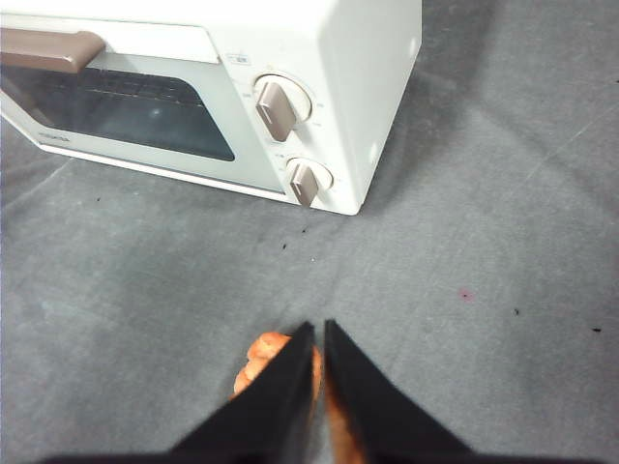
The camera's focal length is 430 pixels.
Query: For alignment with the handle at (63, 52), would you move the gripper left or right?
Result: My answer: left.
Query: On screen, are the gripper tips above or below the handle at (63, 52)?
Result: In the image, the gripper tips are below the handle at (63, 52).
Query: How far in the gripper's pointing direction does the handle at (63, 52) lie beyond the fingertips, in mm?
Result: 176 mm forward.
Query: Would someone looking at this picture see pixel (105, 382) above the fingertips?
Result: No.
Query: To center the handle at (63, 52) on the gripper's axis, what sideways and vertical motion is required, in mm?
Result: You'd move 151 mm left and 77 mm up.
